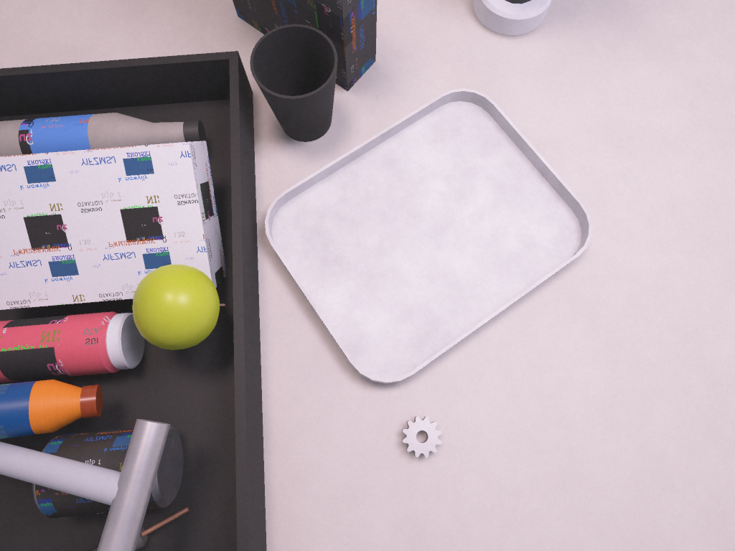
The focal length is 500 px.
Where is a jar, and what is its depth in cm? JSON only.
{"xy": [69, 346], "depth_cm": 48.4}
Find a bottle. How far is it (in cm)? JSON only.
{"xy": [45, 406], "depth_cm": 44.5}
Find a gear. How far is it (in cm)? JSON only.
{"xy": [427, 443], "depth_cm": 50.7}
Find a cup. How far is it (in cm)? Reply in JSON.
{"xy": [296, 74], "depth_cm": 59.1}
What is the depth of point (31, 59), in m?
0.647
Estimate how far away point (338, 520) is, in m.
0.502
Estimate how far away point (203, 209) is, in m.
0.496
